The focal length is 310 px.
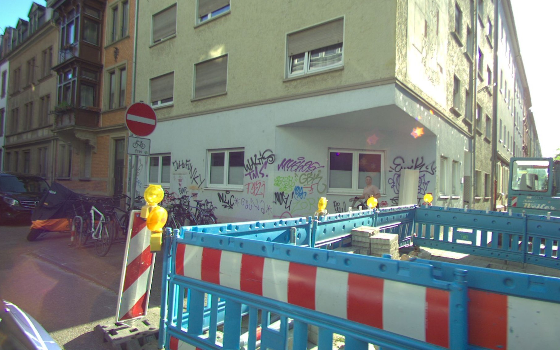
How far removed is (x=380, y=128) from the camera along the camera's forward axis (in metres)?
9.15

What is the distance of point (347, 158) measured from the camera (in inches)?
575

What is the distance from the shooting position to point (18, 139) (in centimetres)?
2369

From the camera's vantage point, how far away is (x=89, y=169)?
1593 centimetres

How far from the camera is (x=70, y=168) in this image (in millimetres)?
17378

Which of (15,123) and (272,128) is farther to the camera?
(15,123)

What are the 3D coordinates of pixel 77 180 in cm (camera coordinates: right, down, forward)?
(-1119, 28, 1683)

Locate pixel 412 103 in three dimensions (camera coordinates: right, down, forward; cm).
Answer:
(338, -176, 786)

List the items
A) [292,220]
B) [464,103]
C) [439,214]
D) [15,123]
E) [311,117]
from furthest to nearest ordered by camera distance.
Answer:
[15,123]
[464,103]
[292,220]
[311,117]
[439,214]

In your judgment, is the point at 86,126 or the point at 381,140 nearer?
the point at 381,140

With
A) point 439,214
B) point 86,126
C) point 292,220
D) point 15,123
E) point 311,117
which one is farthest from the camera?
point 15,123

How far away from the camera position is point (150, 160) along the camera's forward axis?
13.2 metres

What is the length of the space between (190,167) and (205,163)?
767 millimetres

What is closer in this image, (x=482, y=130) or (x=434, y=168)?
(x=434, y=168)

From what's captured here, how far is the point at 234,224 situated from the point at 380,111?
213 inches

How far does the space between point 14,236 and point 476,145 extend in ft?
56.7

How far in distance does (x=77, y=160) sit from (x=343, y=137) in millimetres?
15351

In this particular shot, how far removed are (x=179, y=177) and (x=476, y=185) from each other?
41.9ft

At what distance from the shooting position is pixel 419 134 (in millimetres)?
9518

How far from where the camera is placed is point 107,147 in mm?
15039

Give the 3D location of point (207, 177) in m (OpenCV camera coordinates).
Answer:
(-2.55, 0.10, 10.80)

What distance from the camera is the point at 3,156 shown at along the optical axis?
25.6 metres

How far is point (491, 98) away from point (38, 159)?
2931 centimetres
